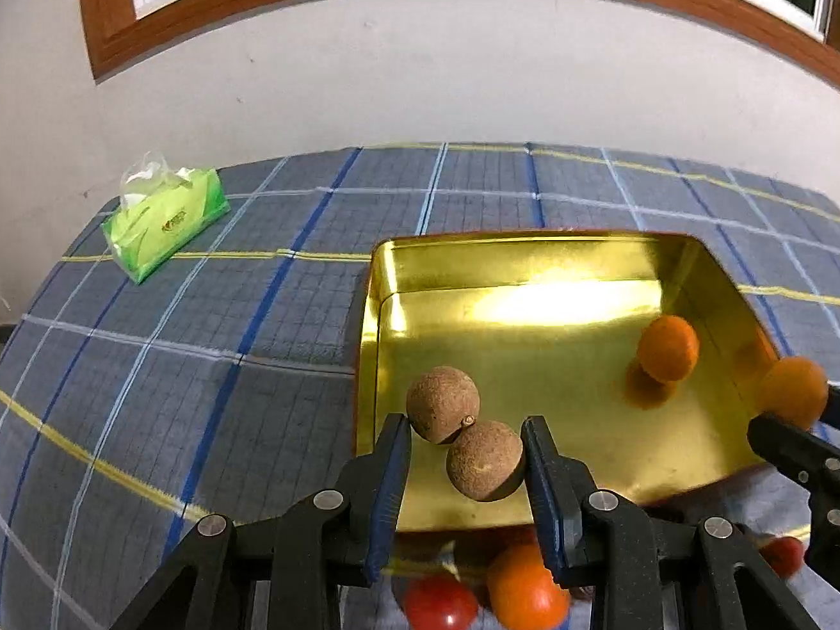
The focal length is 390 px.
foreground pick, the brown longan vs the tomato = The brown longan
the brown longan width estimate = 2.1 centimeters
more distant of the gold-lined red tin / the orange fruit = The gold-lined red tin
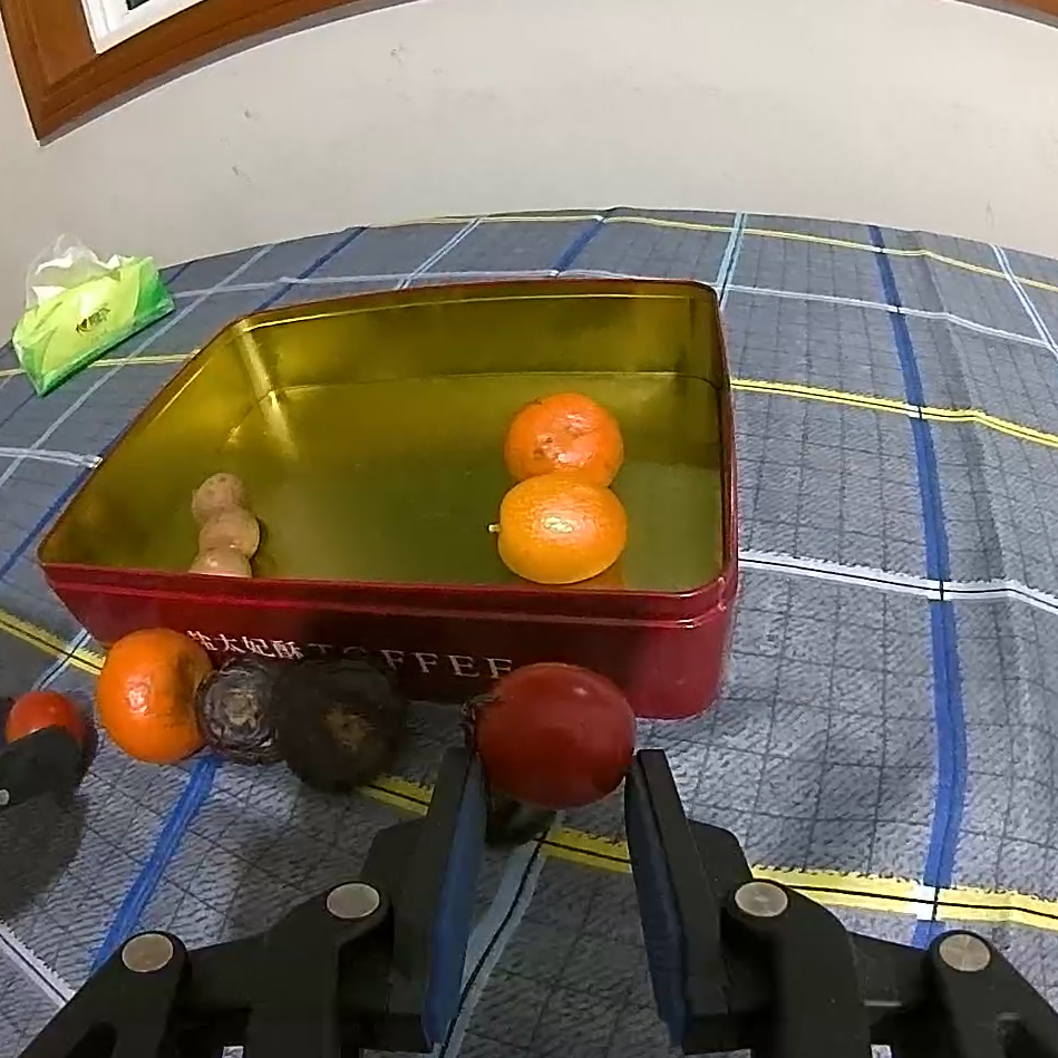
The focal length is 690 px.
foreground pick, the dark red fruit vs the red tin = The dark red fruit
the dark red fruit width estimate = 2.8 centimeters
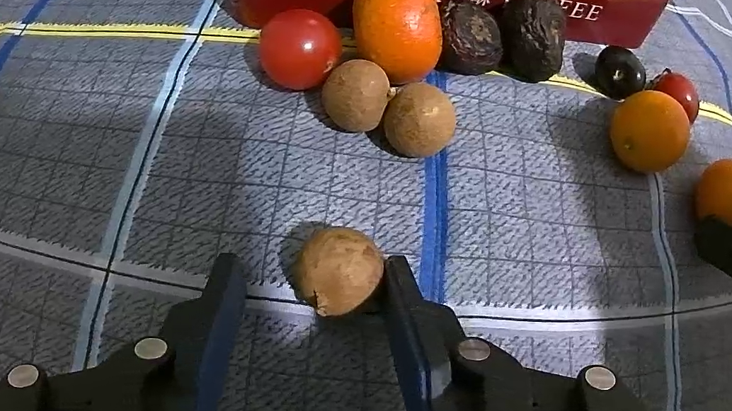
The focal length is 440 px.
foreground pick, the tomato vs the lone brown round fruit = The lone brown round fruit
the lone brown round fruit width estimate = 2.4 centimeters
